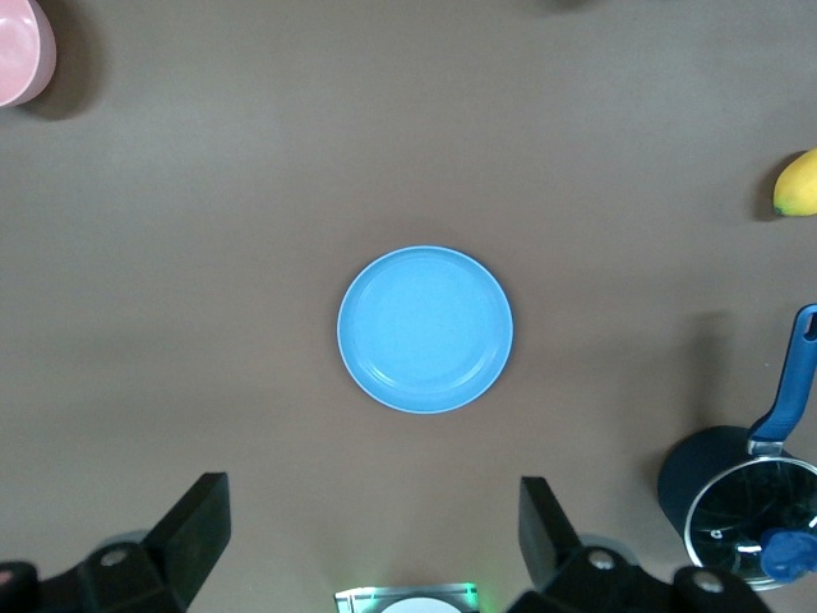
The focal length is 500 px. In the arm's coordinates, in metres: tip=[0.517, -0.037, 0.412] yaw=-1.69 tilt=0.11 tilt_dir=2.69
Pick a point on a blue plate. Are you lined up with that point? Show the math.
Blue plate: at (427, 330)
Spot straight below the gripper: (411, 282)
Offset right in the picture: about 0.017 m
Offset up in the picture: about -0.056 m
Picture right, in the arm's axes = (cos(yaw), sin(yaw)) = (cos(-1.69), sin(-1.69)) = (-0.119, -0.993)
Picture up, in the arm's axes = (-sin(yaw), cos(yaw)) = (0.993, -0.119)
Move = offset right * picture right + offset up * picture up = 0.017 * (-0.119, -0.993) + (-0.056) * (0.993, -0.119) = (-0.058, -0.010) m
Goal = tip + move = (0.517, -0.037) + (-0.058, -0.010) = (0.459, -0.047) m
Distance to move = sqrt((-0.058)^2 + (-0.010)^2) = 0.059 m
Lined up (within 0.02 m)? 0.059 >= 0.02, so no
